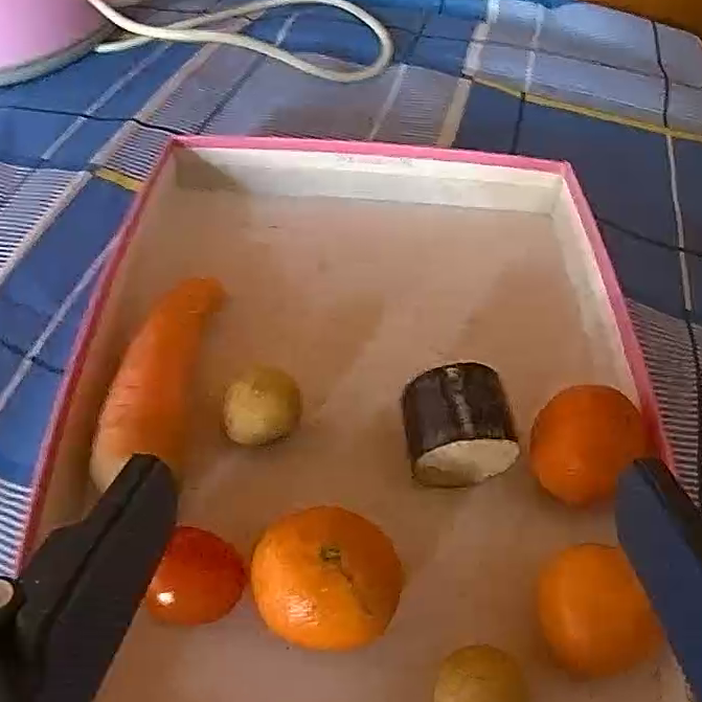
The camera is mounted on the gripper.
Question: Moving your eyes downward from the top of the picture, which do you hit first: the carrot or the fruit at (326, 572)?
Answer: The carrot

Question: Which would be the incorrect pick if the instruction was 'take the one on the left in this view', the carrot or the fruit at (326, 572)?
Answer: The fruit

Question: Of the left or right border of the picture, which does the carrot sit away from?
Answer: Right

Question: Ranked by vertical place in the image, with rank 1 nearest the top edge, which of the carrot or the fruit at (326, 572) has the higher-numbered rank?
Answer: The fruit

